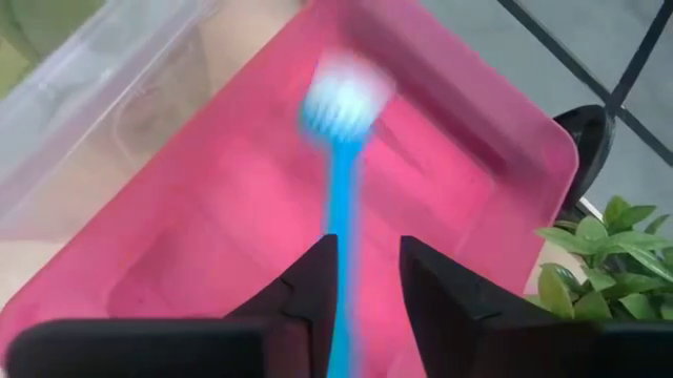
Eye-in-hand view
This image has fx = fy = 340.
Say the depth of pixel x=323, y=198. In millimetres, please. Approximately 236 millimetres
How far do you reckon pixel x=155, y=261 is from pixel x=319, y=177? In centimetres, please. Approximately 11.4 centimetres
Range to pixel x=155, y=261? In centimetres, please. Approximately 20.0 centimetres
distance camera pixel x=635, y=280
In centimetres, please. Approximately 14.4 centimetres
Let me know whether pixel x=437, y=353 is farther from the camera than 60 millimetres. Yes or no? Yes
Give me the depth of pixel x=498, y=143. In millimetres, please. Approximately 259 millimetres
